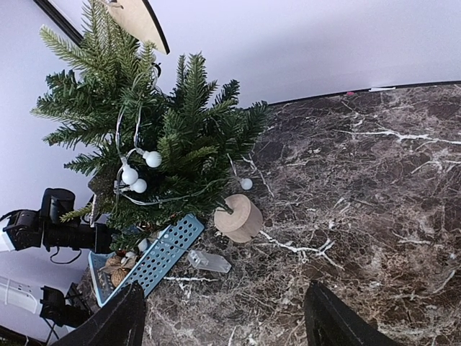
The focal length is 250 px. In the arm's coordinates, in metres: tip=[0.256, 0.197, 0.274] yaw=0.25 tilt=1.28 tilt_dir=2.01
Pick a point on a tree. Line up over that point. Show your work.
Tree: at (103, 96)
Going straight down, the gripper lands at: (334, 334)
Error right in the image ≈ -0.103 m
Error up in the image ≈ 0.181 m
Image right, in the arm's axes = (cos(yaw), sin(yaw)) = (cos(0.25), sin(0.25)) = (0.969, 0.247)
Image up, in the arm's axes = (-sin(yaw), cos(yaw)) = (-0.247, 0.969)
Move = error right * image right + error up * image up = -0.103 * (0.969, 0.247) + 0.181 * (-0.247, 0.969) = (-0.145, 0.150) m
Goal = tip + move = (0.256, 0.197) + (-0.145, 0.150) = (0.111, 0.347) m
Distance to move = sqrt((-0.145)^2 + 0.150^2) = 0.209 m
Lined up already (within 0.02 m)? 0.209 >= 0.02, so no
